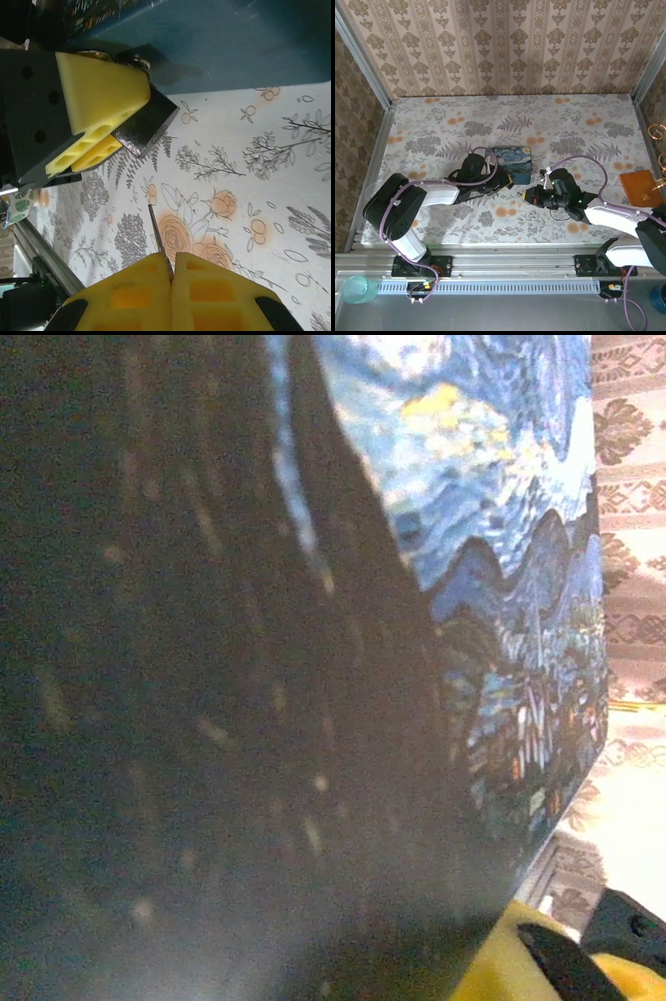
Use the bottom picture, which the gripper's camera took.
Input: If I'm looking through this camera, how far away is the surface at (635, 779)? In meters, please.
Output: about 0.627 meters
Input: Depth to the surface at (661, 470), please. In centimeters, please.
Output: about 59.0 centimeters
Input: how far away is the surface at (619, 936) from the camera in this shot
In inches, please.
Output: about 7.3 inches
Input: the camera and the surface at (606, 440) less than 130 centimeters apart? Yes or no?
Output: yes
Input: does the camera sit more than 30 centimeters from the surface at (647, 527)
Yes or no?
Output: yes
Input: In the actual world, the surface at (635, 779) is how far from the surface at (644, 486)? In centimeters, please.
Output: about 32.0 centimeters
